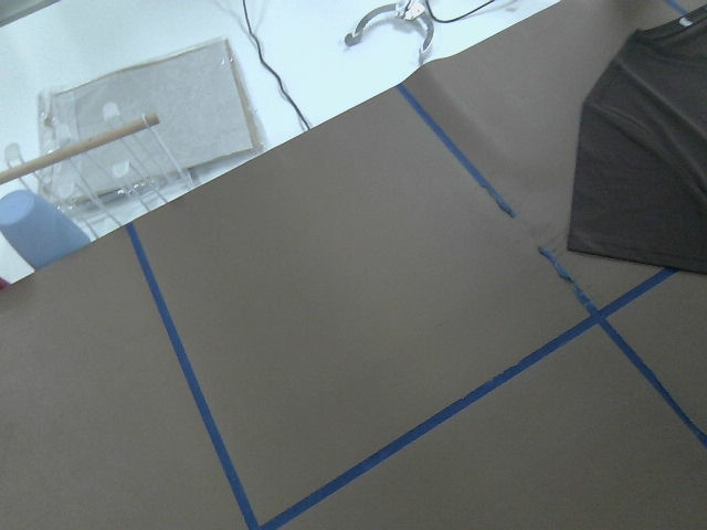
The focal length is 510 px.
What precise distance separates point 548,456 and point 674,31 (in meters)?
0.606

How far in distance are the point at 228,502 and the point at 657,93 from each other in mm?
703

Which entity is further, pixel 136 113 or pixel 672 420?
pixel 136 113

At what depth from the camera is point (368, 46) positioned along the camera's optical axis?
896 mm

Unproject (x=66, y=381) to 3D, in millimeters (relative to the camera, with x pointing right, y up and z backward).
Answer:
(-319, -126, -570)

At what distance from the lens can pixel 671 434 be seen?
0.483 meters

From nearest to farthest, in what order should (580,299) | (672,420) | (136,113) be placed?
(672,420) < (580,299) < (136,113)

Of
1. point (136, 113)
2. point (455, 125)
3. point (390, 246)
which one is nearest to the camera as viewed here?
point (390, 246)

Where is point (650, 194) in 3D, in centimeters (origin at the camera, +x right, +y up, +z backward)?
(34.4, 8.5, -59.7)

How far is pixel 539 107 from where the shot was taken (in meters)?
0.670

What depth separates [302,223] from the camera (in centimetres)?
62.9

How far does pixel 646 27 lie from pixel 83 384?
859 millimetres

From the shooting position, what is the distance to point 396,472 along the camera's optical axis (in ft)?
1.622

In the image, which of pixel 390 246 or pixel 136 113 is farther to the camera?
pixel 136 113

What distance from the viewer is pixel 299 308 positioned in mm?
579

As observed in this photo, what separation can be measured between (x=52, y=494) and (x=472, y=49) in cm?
74.7

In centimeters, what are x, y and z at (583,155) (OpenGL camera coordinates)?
(28.2, 13.9, -63.1)

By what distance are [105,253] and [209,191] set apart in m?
0.148

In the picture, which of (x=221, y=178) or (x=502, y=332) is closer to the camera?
(x=502, y=332)

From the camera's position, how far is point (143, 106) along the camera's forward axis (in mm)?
870

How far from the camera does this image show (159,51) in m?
0.940

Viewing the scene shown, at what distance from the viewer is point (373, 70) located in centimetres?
87.2

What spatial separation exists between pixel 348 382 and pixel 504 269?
0.213 meters
